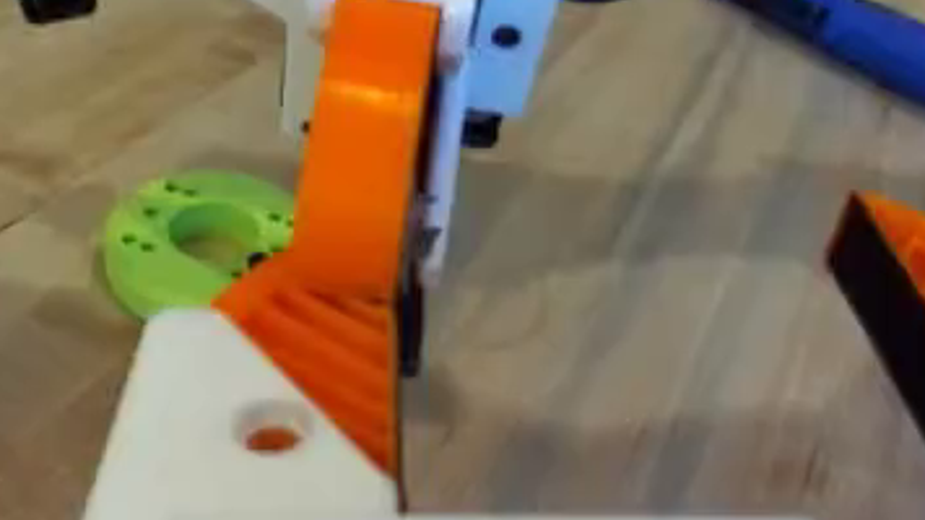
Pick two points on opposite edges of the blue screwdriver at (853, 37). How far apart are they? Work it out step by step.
Actual span ≈ 4.3 cm
Edges: (843, 62), (870, 0)
Span in pixels = sqrt((870 - 843)^2 + (62 - 0)^2) = 68 px
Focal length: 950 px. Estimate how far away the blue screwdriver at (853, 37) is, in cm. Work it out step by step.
Depth = focal length * actual span / span in pixels = 950 * 4.3 / 68 = 60.1 cm
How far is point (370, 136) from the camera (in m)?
0.131
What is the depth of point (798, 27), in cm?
66.0
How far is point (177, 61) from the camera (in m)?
0.537
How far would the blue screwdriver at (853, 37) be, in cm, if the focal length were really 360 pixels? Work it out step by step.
Depth = focal length * actual span / span in pixels = 360 * 4.3 / 68 = 22.8 cm
